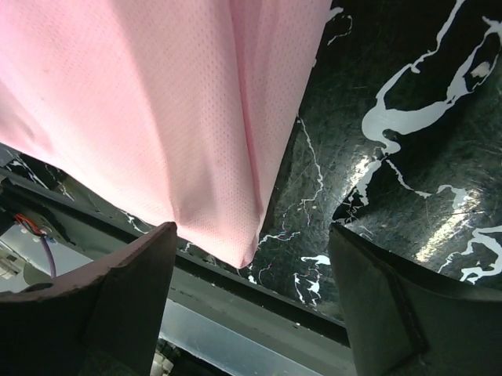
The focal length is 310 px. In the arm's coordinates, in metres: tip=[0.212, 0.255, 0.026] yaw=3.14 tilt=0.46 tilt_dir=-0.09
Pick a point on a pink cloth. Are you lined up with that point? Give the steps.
Pink cloth: at (162, 102)
Going straight down, the gripper lands at: (250, 231)
Gap right in the picture ~ -0.036 m
Gap up in the picture ~ 0.061 m
Picture right, in the arm's axes = (cos(yaw), sin(yaw)) = (cos(3.14), sin(3.14)) = (-1.000, 0.002)
Picture up, in the arm's axes = (-sin(yaw), cos(yaw)) = (-0.002, -1.000)
Move = gap right * picture right + gap up * picture up = -0.036 * (-1.000, 0.002) + 0.061 * (-0.002, -1.000) = (0.036, -0.061) m
Goal = tip + move = (0.212, 0.255) + (0.036, -0.061) = (0.248, 0.194) m
Length of the move = sqrt(0.036**2 + (-0.061)**2) = 0.071 m
Lined up (within 0.02 m)? 0.071 >= 0.02, so no
